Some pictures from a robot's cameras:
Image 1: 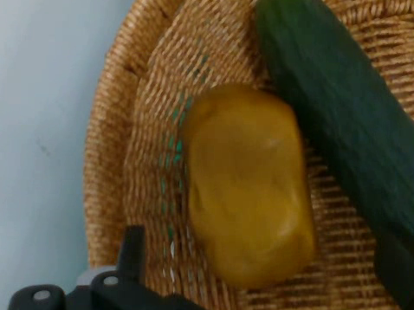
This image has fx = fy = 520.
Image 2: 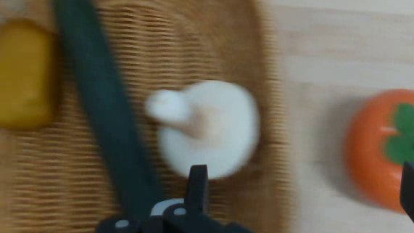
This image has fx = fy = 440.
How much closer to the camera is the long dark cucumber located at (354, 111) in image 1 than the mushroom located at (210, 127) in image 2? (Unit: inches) 4.1 inches.
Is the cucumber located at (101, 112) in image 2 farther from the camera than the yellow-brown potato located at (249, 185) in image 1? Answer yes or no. Yes.
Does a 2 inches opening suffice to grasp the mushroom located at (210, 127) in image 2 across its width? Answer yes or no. No.
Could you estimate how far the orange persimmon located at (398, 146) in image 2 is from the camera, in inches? Approx. 11.4 inches.
